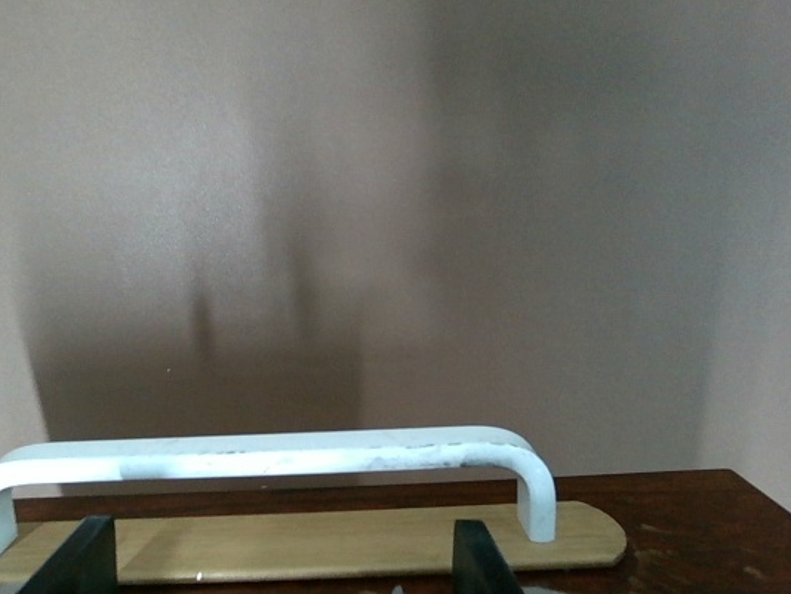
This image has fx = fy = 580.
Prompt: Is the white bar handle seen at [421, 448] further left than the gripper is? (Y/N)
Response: N

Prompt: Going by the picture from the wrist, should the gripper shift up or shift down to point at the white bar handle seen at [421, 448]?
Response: Up

